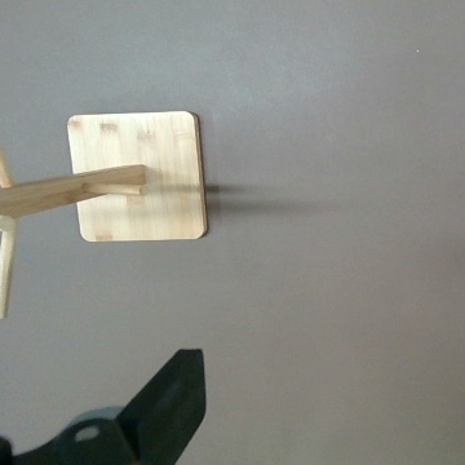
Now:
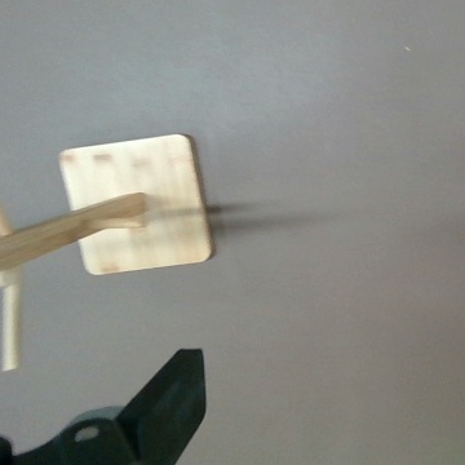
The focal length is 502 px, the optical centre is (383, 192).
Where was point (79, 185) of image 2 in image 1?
[83, 151]
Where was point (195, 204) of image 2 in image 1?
[194, 182]
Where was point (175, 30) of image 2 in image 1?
[192, 9]
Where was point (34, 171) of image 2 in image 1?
[40, 133]
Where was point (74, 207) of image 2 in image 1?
[76, 171]
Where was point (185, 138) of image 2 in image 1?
[191, 116]
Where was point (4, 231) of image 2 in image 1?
[5, 184]
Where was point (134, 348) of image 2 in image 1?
[120, 317]
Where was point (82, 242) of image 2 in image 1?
[79, 205]
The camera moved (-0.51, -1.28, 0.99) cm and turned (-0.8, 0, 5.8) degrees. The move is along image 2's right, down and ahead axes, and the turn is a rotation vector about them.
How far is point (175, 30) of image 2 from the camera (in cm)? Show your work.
Same point in image 1: (192, 9)
Lens distortion: small
Corrected for the turn = (192, 9) rotated by (0.8, 0, -5.8) degrees = (173, 21)
Parallax in y = 21 − 30 = -9 px, too small to triangulate
Estimated depth ≈ 58.6 cm
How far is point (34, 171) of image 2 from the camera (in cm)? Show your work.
Same point in image 1: (40, 133)
Lens distortion: too large to triangulate
Estimated depth ≈ 61.2 cm
